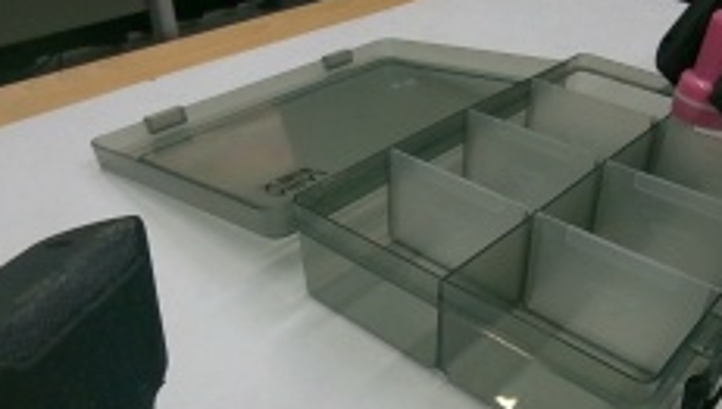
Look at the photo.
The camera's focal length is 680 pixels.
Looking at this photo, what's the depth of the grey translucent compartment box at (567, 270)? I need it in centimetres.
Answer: Around 21.5 centimetres.
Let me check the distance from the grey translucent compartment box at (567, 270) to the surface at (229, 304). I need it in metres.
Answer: Somewhere around 0.120 metres.
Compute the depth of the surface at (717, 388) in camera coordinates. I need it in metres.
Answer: Around 0.176 metres.
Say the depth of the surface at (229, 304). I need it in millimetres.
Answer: It's roughly 249 millimetres from the lens.
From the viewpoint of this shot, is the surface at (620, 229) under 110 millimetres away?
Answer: No
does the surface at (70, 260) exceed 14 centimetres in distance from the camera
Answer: No
